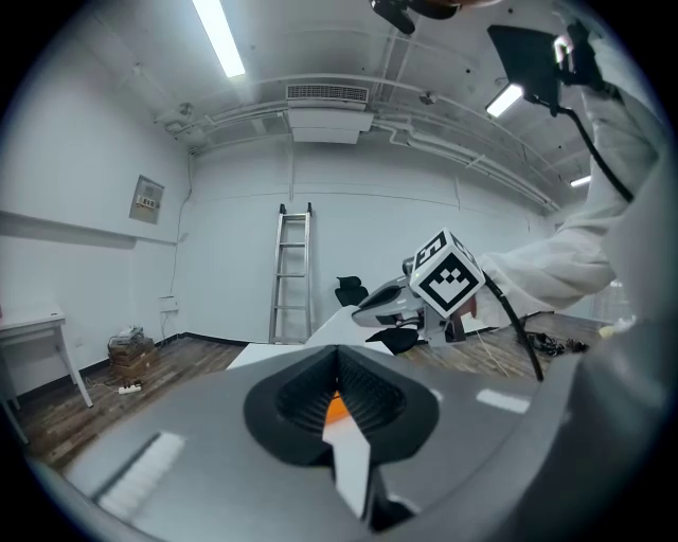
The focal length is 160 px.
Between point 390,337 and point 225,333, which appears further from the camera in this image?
point 225,333

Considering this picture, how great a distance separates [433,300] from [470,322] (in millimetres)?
2796

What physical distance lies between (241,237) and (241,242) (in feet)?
0.217

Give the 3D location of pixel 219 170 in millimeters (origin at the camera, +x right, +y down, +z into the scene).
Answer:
(-1626, -1390, 1723)

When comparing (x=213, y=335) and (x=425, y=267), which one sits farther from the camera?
(x=213, y=335)

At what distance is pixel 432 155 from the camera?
1905mm

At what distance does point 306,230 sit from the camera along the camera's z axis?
5.455ft

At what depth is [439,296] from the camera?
0.507 feet

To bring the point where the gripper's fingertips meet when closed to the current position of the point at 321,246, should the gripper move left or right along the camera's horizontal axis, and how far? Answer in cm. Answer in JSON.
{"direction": "left", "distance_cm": 17.9}

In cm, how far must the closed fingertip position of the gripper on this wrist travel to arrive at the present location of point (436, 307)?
11.7

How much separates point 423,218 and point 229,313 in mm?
2795

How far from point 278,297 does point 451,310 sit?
1705 mm

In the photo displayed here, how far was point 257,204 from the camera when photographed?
70.03 inches

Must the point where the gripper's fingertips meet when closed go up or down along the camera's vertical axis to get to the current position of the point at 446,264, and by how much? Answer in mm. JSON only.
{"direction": "up", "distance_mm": 59}

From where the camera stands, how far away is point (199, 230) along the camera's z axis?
5.637 feet

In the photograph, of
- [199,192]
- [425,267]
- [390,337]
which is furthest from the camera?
[199,192]

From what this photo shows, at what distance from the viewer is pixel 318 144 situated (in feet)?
5.946

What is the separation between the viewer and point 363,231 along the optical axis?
6.109ft

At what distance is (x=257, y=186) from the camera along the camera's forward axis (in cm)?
177.4

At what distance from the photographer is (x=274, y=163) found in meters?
1.781

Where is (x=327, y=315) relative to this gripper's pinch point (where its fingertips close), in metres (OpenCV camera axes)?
(-0.107, 0.495, 1.743)

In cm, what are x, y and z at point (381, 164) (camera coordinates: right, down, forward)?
(61.2, -141.7, 186.7)

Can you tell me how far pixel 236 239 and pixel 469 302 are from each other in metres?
2.159

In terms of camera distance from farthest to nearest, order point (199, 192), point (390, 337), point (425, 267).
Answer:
point (199, 192)
point (390, 337)
point (425, 267)

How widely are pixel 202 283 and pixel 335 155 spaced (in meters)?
2.419

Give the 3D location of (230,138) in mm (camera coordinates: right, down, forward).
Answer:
(-1494, -1870, 1616)

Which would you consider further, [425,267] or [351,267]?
[351,267]
